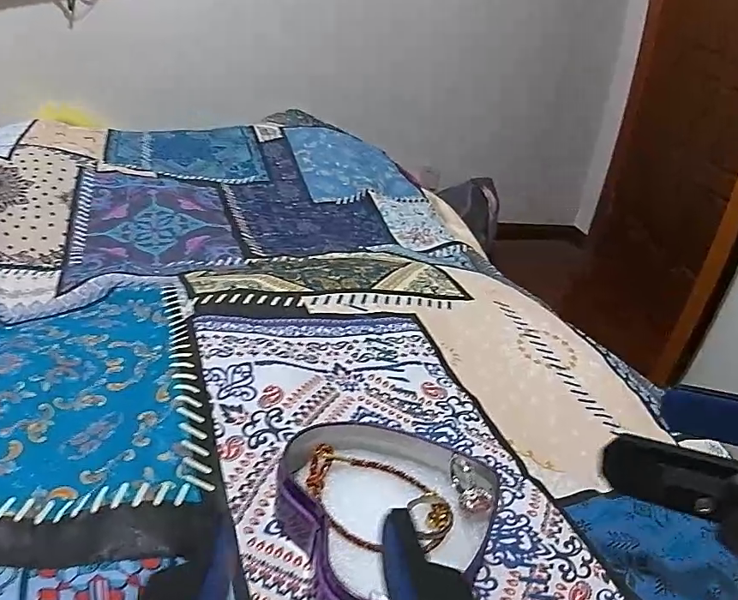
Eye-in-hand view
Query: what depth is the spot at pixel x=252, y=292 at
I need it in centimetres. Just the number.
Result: 38.6
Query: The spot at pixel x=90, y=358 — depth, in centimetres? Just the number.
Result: 31.4
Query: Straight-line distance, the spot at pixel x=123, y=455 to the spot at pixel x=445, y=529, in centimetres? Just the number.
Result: 16.3
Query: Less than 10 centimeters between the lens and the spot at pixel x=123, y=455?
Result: no
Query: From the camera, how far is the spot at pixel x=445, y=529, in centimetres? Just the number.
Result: 20.9
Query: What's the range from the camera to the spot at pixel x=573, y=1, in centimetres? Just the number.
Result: 167.8
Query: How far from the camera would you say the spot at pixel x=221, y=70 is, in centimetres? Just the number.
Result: 138.4
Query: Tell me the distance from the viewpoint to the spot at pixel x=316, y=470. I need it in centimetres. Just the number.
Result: 22.7
